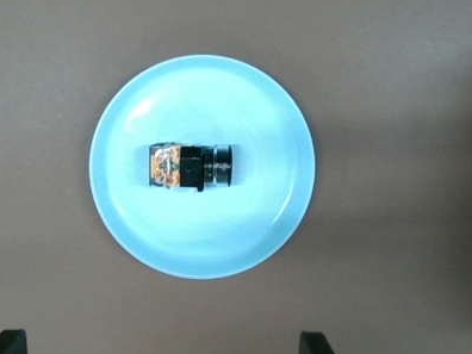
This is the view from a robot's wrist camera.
What's the light blue plate's width?
A) 186 mm B) 403 mm
A) 186 mm

